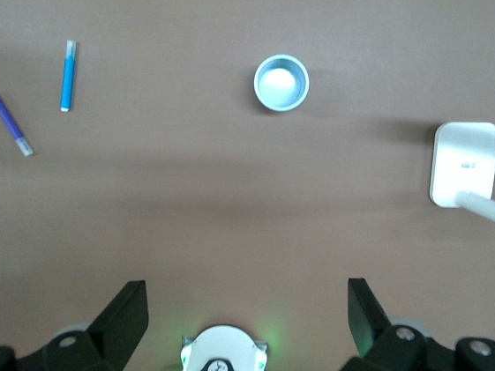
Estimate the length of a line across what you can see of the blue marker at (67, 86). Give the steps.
True span ≈ 13.2 cm
Edge pixels: (65, 111), (71, 41)
Span in pixels = √((71 - 65)² + (111 - 41)²) = 70 px
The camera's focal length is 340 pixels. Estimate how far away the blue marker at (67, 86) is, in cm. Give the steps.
Depth = focal length × true span / span in pixels = 340 × 13.2 / 70 = 64.1 cm
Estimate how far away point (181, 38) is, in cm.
63.5
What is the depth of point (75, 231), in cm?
70.1
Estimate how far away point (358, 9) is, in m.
0.62
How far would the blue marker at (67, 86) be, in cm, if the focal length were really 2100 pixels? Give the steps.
Depth = focal length × true span / span in pixels = 2100 × 13.2 / 70 = 396.0 cm
